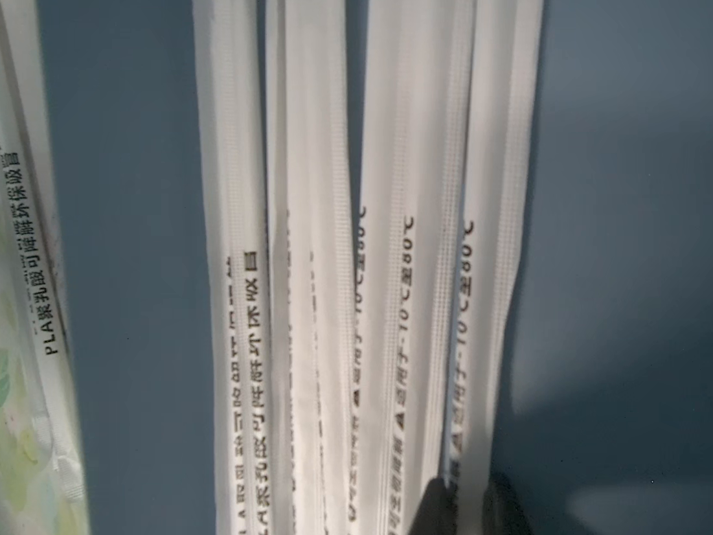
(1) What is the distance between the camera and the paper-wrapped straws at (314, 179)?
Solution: About 11.0cm.
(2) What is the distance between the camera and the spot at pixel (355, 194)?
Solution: About 10.5cm.
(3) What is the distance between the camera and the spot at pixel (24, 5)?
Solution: About 22.2cm.
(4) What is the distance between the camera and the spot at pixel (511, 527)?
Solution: About 7.5cm.
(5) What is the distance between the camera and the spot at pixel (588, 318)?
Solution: About 7.6cm.
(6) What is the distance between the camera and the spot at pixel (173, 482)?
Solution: About 15.6cm.
